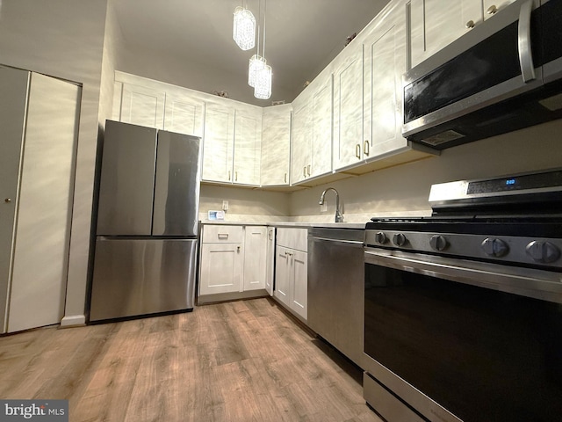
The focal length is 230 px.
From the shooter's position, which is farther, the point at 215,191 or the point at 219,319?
the point at 215,191

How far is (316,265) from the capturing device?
1598 mm

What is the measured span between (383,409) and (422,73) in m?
1.65

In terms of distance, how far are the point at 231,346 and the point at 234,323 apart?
1.26 ft

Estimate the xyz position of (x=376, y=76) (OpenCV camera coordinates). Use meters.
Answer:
(0.67, -0.95, 1.61)

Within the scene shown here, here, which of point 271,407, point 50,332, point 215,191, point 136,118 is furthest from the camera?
point 215,191

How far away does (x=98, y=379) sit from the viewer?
1.22 metres

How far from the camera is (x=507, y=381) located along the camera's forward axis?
641 mm

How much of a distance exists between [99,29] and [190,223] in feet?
6.13

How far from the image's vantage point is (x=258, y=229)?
2.58m

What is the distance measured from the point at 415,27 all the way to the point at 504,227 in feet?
4.33

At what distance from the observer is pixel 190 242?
2.23 m

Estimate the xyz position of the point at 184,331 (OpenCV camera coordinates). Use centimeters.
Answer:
(-77, 96, 181)

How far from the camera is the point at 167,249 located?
7.06ft

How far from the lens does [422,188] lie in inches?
62.6

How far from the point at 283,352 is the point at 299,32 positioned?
122 inches

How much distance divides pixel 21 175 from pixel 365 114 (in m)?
2.65

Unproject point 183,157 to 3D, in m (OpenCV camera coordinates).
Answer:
(-0.96, -0.52, 2.22)

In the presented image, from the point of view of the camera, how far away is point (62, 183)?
188 cm

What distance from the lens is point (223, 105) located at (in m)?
2.81

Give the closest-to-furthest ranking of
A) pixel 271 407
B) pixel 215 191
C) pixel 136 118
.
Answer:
pixel 271 407
pixel 136 118
pixel 215 191

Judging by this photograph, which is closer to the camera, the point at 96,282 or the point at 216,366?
the point at 216,366

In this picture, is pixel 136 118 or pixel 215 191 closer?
pixel 136 118
